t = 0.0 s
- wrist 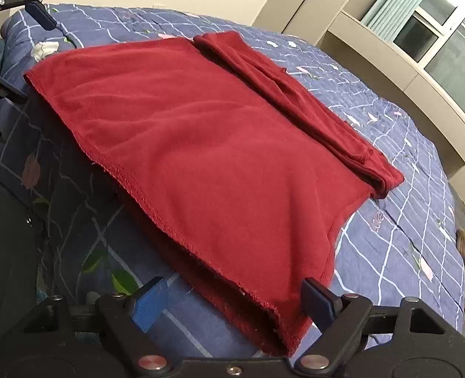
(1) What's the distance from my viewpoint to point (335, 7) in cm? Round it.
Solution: 160 centimeters.
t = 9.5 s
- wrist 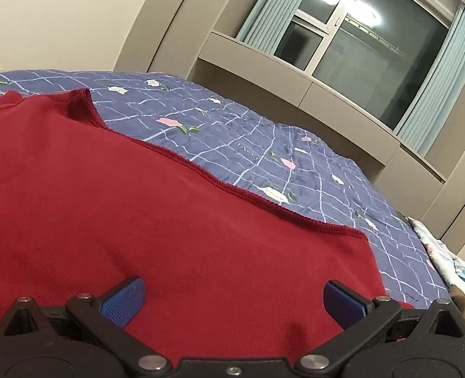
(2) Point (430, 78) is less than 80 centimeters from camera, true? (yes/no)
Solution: No.
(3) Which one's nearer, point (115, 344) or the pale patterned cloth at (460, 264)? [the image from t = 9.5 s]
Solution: Point (115, 344).
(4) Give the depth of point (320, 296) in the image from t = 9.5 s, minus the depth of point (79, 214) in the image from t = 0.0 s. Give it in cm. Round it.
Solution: -4 centimeters.
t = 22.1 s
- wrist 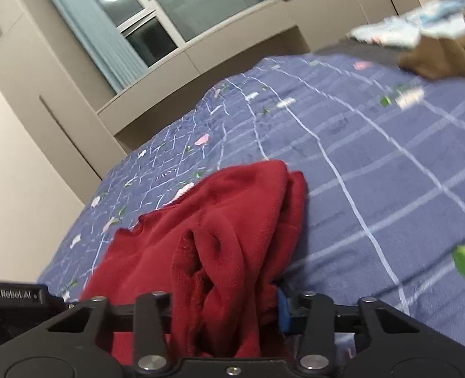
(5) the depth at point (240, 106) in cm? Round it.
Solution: 69 centimeters.
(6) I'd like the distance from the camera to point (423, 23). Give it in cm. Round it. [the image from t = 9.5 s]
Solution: 181 centimeters.
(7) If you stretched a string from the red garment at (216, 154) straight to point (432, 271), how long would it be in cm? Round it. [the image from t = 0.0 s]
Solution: 40 centimeters.
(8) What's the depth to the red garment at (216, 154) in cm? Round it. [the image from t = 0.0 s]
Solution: 25 centimeters.
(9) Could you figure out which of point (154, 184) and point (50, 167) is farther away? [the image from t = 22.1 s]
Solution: Point (50, 167).
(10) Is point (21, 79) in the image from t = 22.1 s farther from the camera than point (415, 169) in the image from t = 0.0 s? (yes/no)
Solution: Yes.
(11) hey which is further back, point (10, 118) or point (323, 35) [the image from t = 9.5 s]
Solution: Point (323, 35).
